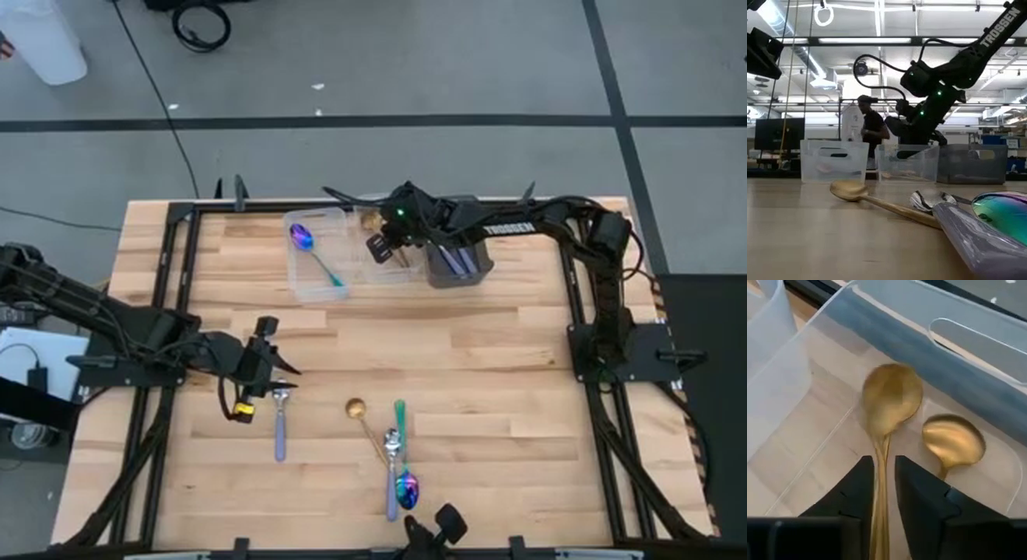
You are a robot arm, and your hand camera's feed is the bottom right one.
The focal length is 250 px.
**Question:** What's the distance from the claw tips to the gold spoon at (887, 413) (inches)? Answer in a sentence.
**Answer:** The gold spoon at (887, 413) sits 2.2 inches from the gripper's fingertips.

